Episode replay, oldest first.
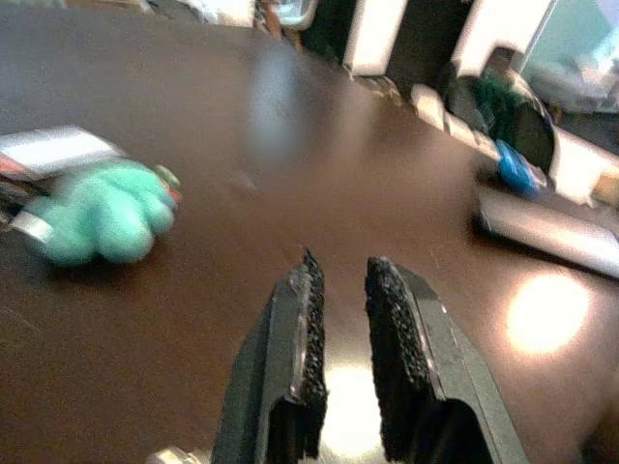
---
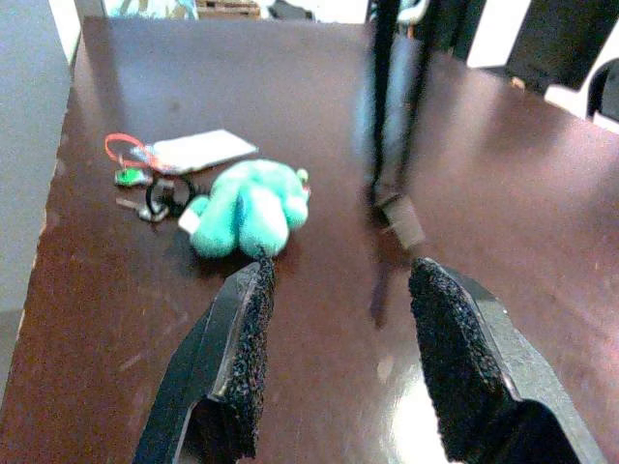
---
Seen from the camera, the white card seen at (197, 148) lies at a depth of 38.0 centimeters.
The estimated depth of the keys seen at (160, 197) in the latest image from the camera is 31.2 centimeters.
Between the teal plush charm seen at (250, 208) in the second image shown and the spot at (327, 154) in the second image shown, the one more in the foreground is the teal plush charm seen at (250, 208) in the second image shown.
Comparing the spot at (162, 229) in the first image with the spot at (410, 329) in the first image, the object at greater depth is the spot at (162, 229) in the first image.
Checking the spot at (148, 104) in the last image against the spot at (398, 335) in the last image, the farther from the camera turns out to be the spot at (148, 104) in the last image.
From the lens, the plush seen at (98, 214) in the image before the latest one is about 24.9 centimeters away.
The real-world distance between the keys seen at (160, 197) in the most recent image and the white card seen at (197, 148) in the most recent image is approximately 8.7 centimeters.
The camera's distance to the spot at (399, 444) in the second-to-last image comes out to 7.5 centimeters.
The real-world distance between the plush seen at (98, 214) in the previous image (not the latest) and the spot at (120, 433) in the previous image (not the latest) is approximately 13.4 centimeters.
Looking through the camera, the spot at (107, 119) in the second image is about 42.8 centimeters away.
